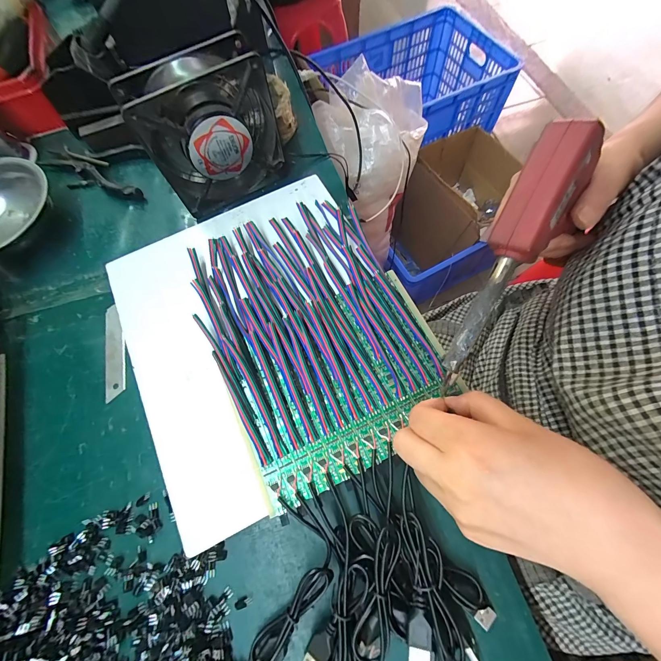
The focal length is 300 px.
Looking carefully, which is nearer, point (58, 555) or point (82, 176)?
point (58, 555)

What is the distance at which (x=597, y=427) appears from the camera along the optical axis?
0.573 ft

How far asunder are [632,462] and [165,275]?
349mm

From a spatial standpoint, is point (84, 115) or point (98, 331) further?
point (84, 115)

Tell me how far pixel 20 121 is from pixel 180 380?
0.41 meters

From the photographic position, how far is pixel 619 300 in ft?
0.60

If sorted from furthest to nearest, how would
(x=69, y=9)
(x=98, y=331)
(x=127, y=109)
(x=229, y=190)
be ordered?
1. (x=69, y=9)
2. (x=229, y=190)
3. (x=98, y=331)
4. (x=127, y=109)

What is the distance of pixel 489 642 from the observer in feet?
0.65

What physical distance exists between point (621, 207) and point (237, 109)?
0.31 metres

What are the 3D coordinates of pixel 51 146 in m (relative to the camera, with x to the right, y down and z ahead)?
(-0.348, -0.230, 0.374)

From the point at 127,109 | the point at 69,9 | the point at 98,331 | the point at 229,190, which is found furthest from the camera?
the point at 69,9

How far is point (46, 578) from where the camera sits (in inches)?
8.77

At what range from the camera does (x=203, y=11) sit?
36.8 centimetres

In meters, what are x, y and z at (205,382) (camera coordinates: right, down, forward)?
(-0.098, 0.041, 0.237)

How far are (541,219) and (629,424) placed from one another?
0.12 meters

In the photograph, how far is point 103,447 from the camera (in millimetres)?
258

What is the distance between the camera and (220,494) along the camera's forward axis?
0.21m

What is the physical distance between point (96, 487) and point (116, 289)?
167 mm

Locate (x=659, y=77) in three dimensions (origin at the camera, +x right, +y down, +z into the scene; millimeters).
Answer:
(1524, -1168, 1387)

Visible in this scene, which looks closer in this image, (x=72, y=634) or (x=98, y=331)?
(x=72, y=634)

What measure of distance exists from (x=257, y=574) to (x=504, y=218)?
301mm

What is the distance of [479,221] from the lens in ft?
2.78

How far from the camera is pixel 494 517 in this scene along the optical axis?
0.15 metres
